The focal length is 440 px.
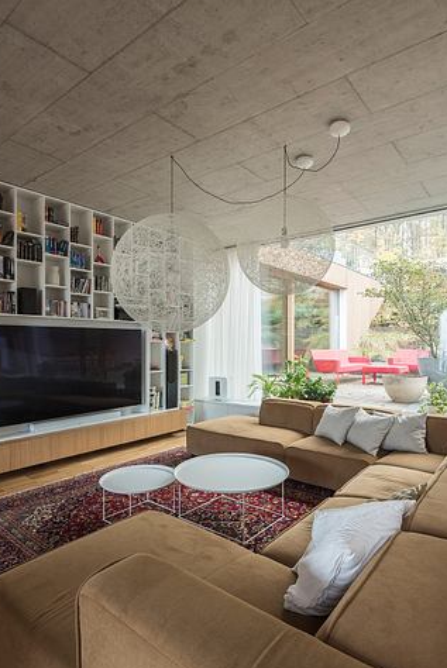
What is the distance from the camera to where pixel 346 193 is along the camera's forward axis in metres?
4.03

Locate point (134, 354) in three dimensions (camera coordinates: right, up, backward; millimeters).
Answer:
(-1056, -254, -5300)

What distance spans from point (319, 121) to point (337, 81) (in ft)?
1.35

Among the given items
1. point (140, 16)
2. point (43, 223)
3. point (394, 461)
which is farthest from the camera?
point (43, 223)

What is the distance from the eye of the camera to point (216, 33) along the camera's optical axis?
6.75 feet

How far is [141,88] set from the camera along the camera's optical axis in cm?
249

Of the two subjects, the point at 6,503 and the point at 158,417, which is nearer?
the point at 6,503

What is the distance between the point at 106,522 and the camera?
294 cm

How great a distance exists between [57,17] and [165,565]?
2221 millimetres

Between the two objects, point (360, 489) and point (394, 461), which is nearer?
point (360, 489)

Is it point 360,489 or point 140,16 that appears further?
point 360,489

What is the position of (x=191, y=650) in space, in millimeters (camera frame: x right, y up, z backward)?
(-60, -596, -808)

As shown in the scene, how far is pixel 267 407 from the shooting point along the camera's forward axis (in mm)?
4409

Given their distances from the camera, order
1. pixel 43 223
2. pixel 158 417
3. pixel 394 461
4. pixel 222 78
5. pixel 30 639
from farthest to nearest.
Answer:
pixel 158 417 > pixel 43 223 > pixel 394 461 > pixel 222 78 > pixel 30 639

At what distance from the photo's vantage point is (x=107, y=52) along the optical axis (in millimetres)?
2199

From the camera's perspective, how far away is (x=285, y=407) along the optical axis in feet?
14.0

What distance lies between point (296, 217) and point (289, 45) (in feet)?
2.95

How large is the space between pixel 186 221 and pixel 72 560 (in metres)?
1.83

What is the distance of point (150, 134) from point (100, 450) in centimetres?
331

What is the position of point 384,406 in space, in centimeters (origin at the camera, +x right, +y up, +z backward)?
(184, -84, -496)

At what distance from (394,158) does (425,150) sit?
22 cm

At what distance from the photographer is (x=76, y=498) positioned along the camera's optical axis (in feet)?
11.1

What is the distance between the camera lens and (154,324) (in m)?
2.90
